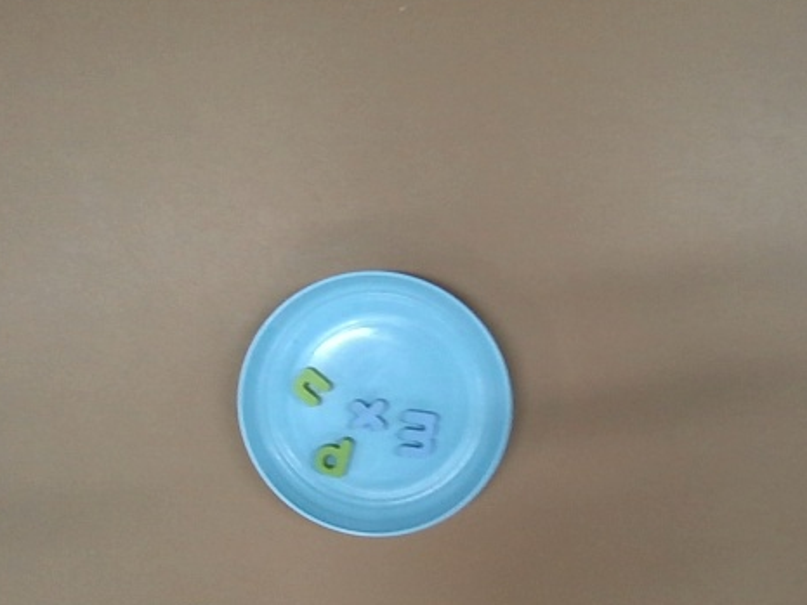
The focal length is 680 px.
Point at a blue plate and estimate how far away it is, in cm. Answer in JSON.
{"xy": [377, 408], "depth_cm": 51.2}
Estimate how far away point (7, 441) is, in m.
0.514
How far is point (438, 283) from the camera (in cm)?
50.3
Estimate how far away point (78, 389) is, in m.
0.508
